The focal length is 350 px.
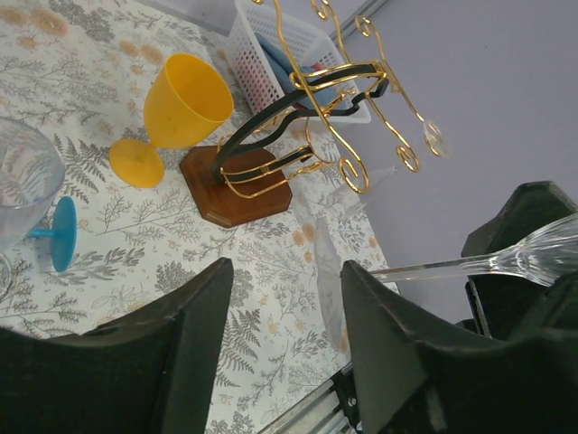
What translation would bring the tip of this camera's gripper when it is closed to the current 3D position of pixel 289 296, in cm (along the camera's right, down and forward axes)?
(0.1, 10.2, 42.5)

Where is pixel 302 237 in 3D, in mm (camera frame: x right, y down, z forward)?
(21, 29, 658)

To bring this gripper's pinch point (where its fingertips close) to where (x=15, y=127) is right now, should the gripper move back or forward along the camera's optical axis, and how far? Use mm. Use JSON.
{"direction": "forward", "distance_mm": 36}

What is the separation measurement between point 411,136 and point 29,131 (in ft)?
2.645

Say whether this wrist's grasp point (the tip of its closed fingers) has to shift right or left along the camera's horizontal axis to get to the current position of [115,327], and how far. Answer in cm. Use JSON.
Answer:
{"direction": "left", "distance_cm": 3.5}

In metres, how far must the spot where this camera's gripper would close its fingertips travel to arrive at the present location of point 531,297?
0.137

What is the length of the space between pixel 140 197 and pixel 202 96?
0.507ft

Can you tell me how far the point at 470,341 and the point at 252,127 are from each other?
1.129 ft

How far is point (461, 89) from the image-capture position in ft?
2.530

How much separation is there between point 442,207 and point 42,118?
77.4cm

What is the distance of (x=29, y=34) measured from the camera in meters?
0.437

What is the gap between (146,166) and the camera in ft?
1.561

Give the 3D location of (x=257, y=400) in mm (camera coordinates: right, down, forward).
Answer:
(-44, 234, 458)

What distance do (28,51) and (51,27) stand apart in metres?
0.060

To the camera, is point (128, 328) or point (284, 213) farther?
point (284, 213)

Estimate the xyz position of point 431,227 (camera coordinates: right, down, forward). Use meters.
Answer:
(0.338, 0.013, 0.843)

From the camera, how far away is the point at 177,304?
0.092 m

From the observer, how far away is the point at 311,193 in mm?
738

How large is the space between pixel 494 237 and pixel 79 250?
0.392 m

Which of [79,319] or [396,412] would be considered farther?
[79,319]

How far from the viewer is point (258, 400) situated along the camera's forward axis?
0.459 meters

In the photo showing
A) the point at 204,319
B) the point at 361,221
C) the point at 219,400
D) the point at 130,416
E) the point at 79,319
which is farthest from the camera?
the point at 361,221

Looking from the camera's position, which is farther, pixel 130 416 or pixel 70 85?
pixel 70 85

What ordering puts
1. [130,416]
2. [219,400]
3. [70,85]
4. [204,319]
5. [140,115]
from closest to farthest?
[130,416], [204,319], [219,400], [70,85], [140,115]

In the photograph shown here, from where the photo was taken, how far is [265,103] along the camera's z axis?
65.0cm

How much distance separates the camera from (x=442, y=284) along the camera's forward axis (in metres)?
0.847

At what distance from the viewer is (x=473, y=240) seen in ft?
0.611
